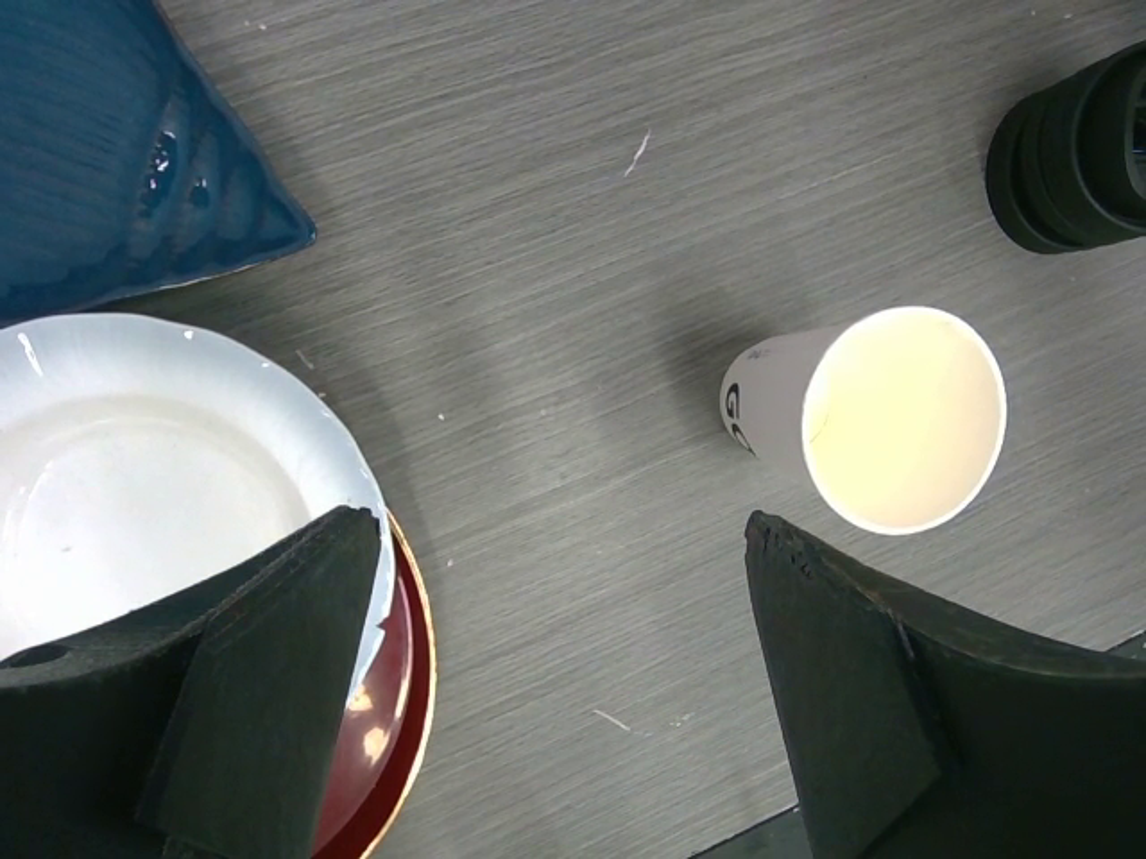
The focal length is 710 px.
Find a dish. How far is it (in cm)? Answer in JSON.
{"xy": [391, 770], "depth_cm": 33.6}
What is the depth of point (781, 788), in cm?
40.4
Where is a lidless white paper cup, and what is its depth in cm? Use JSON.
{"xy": [881, 410], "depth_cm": 32.8}
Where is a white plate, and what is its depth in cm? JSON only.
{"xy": [165, 451], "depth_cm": 30.3}
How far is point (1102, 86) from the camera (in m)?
0.320
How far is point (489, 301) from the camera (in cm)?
33.6
